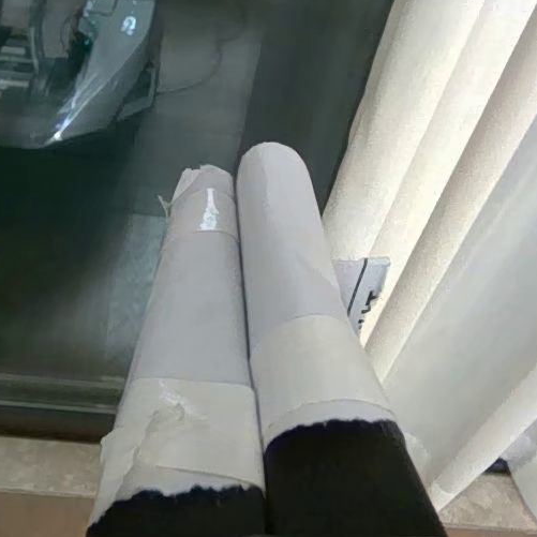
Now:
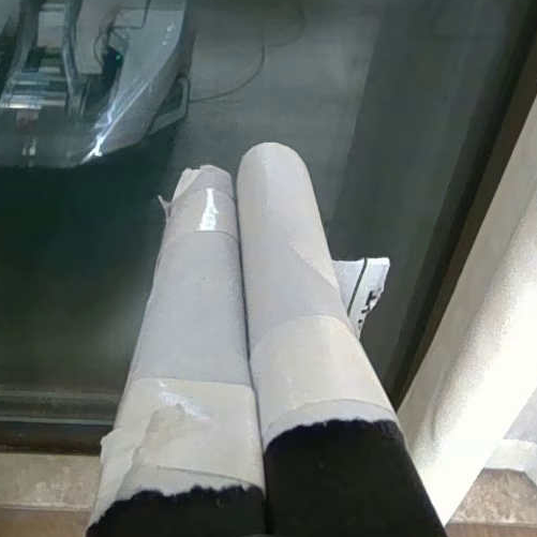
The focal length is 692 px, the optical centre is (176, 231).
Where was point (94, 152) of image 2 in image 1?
[58, 136]
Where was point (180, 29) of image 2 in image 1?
[150, 20]
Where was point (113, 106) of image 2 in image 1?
[79, 91]
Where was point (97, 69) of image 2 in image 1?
[64, 53]
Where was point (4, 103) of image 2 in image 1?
out of view
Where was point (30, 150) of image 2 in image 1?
out of view
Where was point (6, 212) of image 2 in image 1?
out of view
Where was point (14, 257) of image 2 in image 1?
out of view
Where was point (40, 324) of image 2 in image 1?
out of view
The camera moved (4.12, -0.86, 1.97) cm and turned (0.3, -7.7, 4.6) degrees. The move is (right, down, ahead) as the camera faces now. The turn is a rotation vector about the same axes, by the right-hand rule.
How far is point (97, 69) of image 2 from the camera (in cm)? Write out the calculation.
Same point in image 1: (64, 53)
Lens distortion: small
With the camera's turn undone = (64, 53) rotated by (-0.3, 7.7, -4.6) degrees = (144, 65)
Shift in x = 144 - 97 = 47 px
Pixels from centre = 144 - 176 = -32 px
Depth = (focal length × move right - pixels from centre × move ahead) / shift = (692 × 4.12 - (-32) × 1.97) / 47 = (2851.04 - (-63.04)) / 47 = 2914.08 / 47 = 62.0 cm
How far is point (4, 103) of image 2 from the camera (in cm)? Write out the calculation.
Same point in image 1: out of view, so can't triangulate
Estimated depth ≈ 64.4 cm
